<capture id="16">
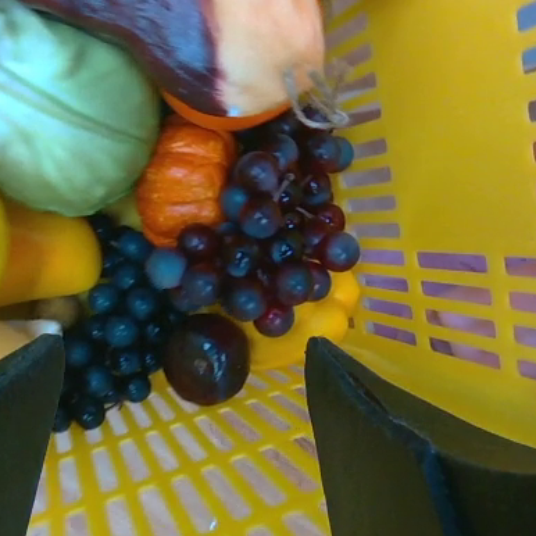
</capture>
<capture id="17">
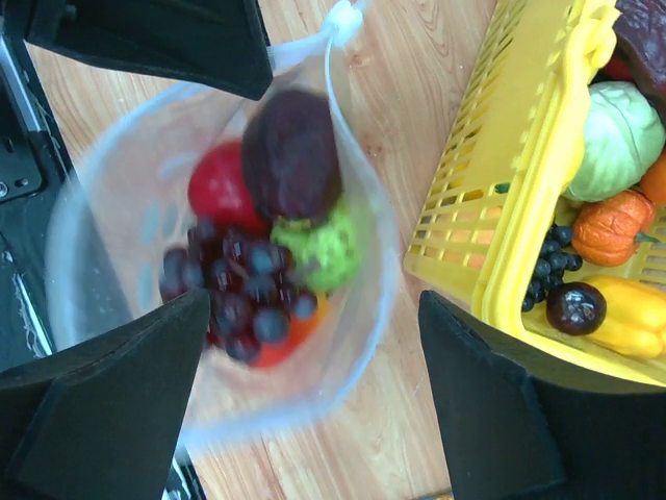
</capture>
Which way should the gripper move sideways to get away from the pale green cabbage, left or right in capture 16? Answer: Right.
